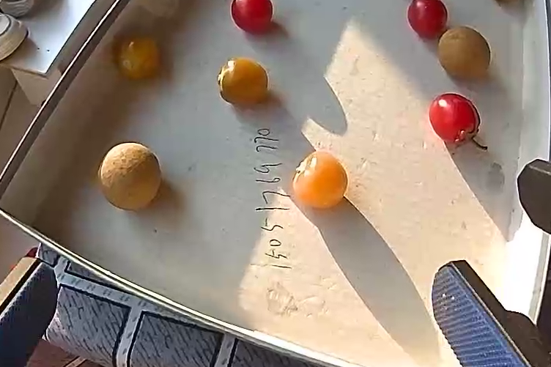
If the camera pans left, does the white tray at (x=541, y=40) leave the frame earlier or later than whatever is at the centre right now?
Earlier.
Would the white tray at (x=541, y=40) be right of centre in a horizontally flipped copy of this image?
No.
